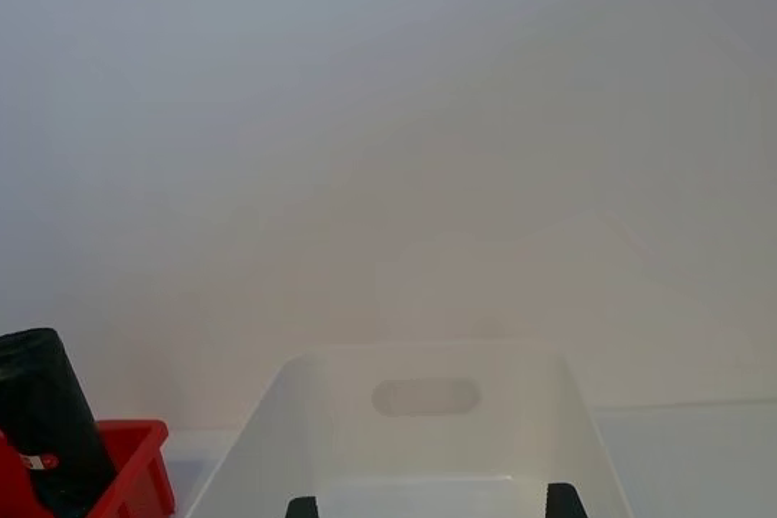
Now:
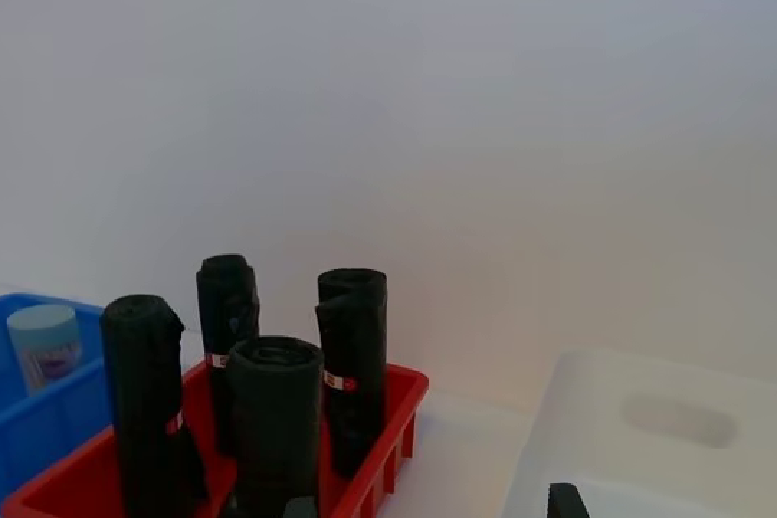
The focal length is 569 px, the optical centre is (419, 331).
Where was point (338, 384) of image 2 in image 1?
[37, 464]
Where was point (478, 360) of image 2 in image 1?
[242, 386]
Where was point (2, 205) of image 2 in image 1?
out of view
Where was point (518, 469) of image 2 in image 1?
[200, 507]
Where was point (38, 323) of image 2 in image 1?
out of view
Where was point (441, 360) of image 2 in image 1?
[205, 397]
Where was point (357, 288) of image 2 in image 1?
[18, 354]
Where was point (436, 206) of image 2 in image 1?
[141, 239]
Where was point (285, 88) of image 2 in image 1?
out of view
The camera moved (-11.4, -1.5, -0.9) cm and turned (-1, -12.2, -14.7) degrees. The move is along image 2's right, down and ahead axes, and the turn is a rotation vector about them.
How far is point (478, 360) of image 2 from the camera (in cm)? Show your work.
In image 1: (242, 386)
Lens distortion: small
Without the rotation = (242, 386) rotated by (1, 12.2, 14.7) degrees = (361, 344)
Shift in x = 361 − 478 = -117 px
Pixels from centre = 361 − 419 = -58 px
Depth = (focal length × move right − pixels from centre × move ahead) ÷ shift = (569 × (-11.4) − (-58) × (-0.9)) ÷ (-117) = (-6486.6 − 52.2) ÷ (-117) = -6538.8 ÷ (-117) = 55.9 cm
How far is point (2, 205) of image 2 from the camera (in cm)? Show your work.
In image 1: out of view, so can't triangulate
Estimated depth ≈ 67.5 cm
